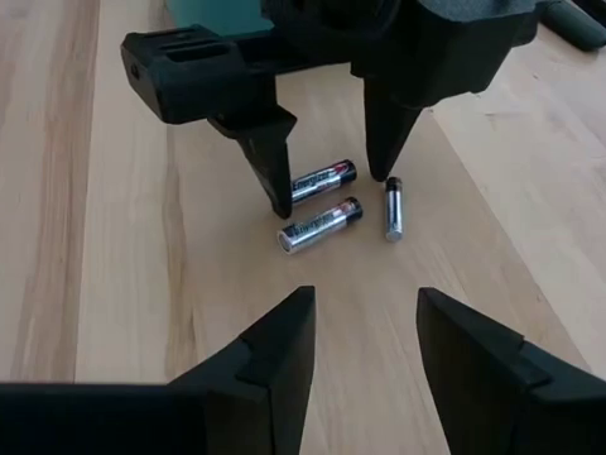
Splitting the image down the middle, would the left piece hold less or more of the silver-and-black battery at (394,215) than the right piece?

less

To stack the small battery at (298,235) on top of the silver-and-black battery at (394,215), which way across the picture must the small battery at (298,235) be moved, right or left?

right

